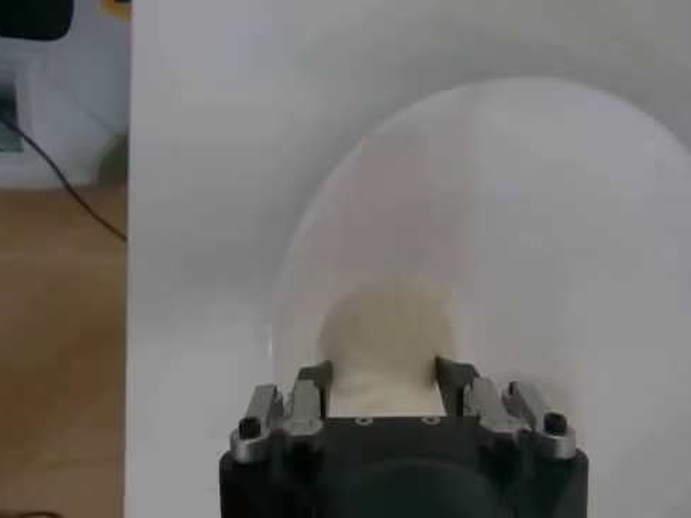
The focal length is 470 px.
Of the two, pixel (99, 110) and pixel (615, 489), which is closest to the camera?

Pixel (615, 489)

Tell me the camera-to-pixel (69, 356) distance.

Approx. 104.6 centimeters

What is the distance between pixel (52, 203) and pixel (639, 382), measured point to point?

Approx. 109.4 centimeters

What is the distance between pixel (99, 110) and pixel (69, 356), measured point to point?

Approx. 55.8 centimeters

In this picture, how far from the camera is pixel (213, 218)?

Approx. 28.4 centimeters

